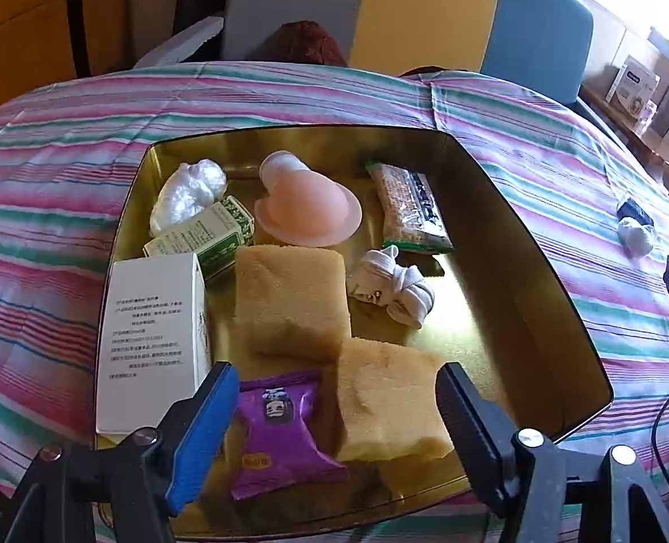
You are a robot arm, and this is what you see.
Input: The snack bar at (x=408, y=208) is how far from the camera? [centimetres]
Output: Around 25.9 centimetres.
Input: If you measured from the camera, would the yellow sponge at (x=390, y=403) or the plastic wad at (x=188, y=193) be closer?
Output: That would be the yellow sponge.
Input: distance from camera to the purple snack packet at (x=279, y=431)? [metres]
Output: Roughly 0.144 metres.
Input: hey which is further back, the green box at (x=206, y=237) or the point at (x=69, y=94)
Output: It's the point at (x=69, y=94).
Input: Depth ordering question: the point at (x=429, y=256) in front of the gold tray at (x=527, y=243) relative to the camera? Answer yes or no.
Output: No
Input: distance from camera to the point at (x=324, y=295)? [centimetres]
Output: It's about 18.9 centimetres away.
